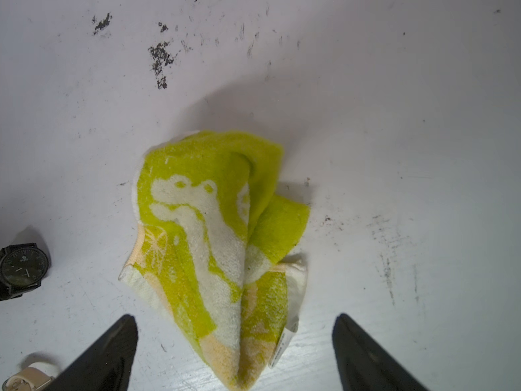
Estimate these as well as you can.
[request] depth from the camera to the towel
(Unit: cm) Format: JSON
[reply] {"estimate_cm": 14.5}
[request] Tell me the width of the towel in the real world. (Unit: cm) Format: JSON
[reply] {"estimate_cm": 16.2}
